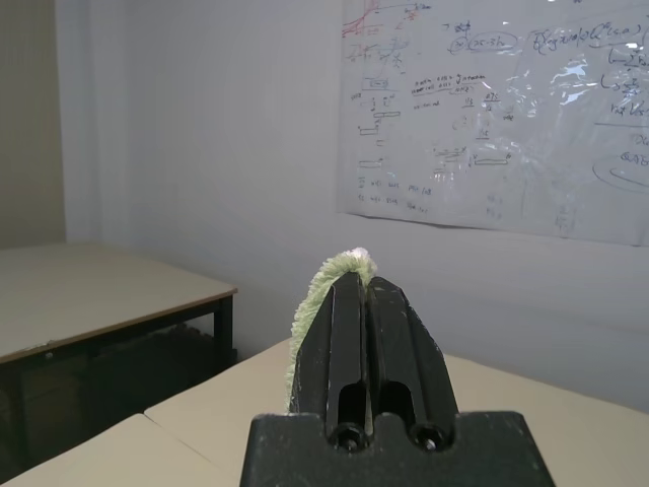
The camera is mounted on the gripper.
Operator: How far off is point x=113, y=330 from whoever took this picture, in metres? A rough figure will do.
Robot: 1.04 metres, roughly.
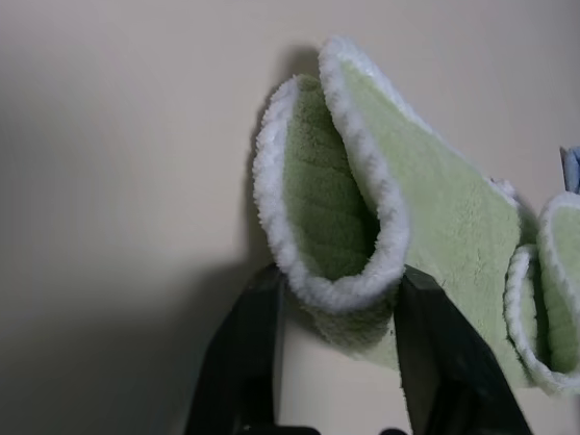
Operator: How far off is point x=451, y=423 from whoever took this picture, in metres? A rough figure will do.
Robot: 0.07 metres, roughly.
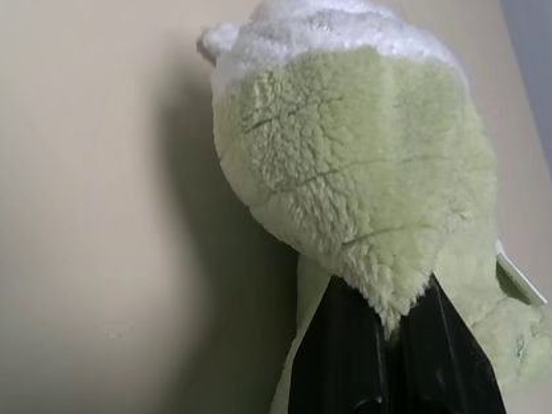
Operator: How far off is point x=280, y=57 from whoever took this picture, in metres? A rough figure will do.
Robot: 0.11 metres, roughly.
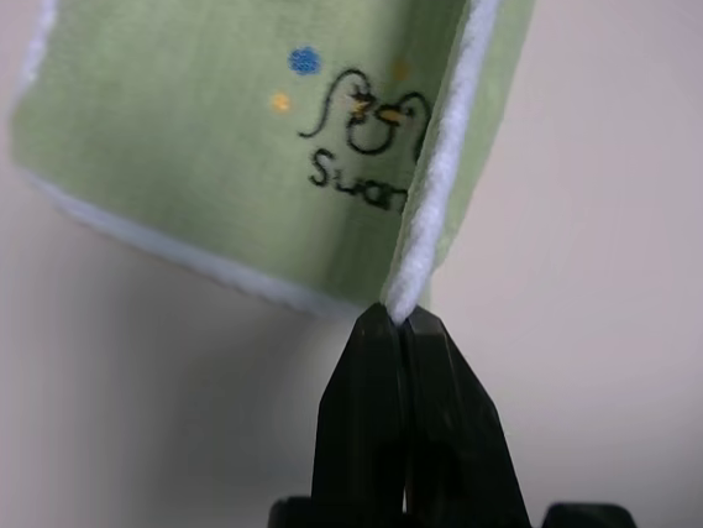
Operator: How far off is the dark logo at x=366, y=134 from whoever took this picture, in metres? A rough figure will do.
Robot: 0.17 metres, roughly.
